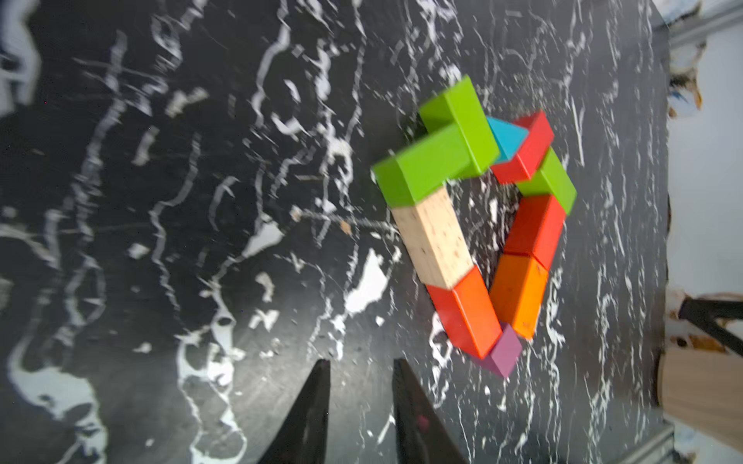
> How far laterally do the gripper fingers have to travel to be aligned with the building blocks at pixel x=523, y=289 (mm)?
Maybe 130mm right.
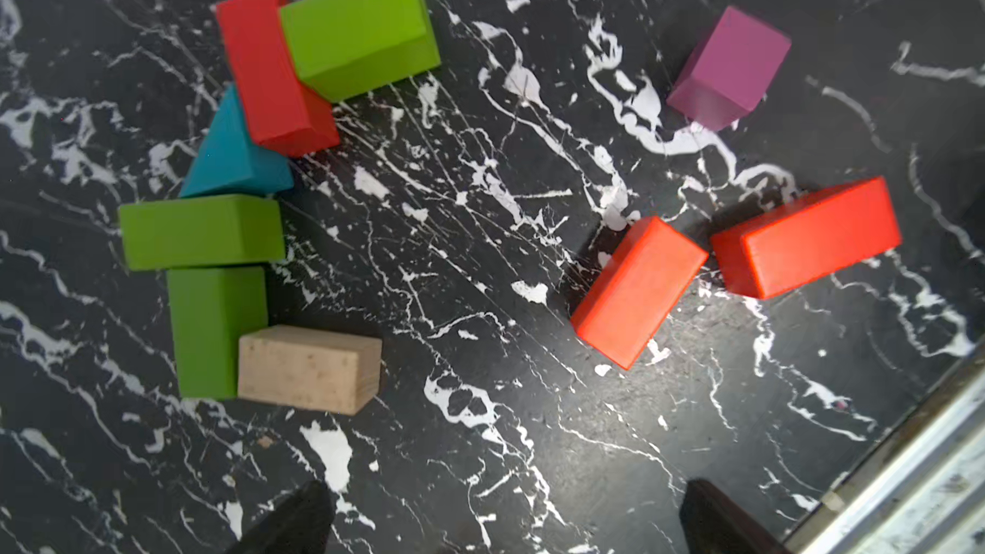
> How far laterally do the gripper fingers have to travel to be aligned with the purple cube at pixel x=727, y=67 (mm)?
Maybe 88mm right.
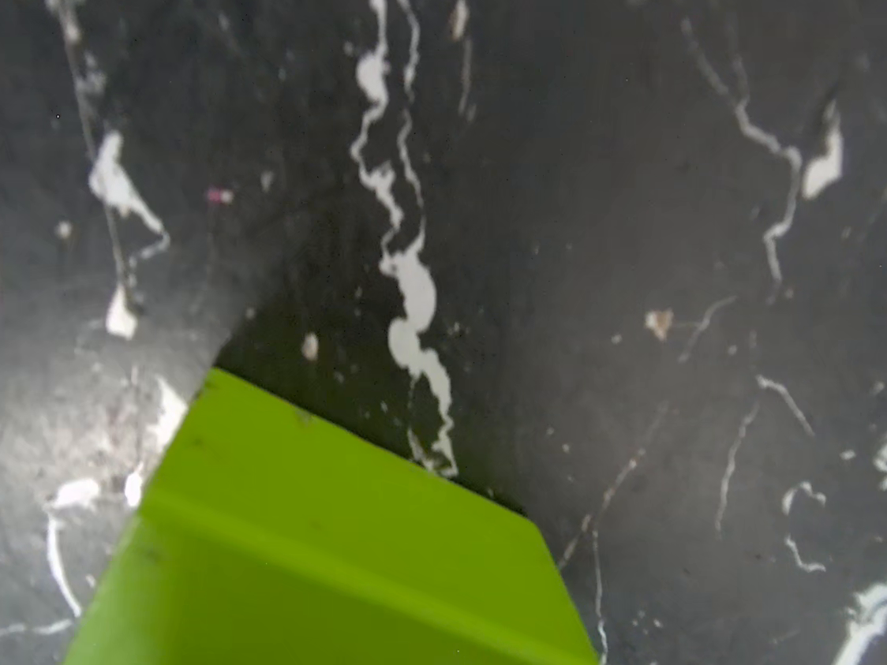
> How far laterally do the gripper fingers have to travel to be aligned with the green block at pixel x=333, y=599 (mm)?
Maybe 14mm left.
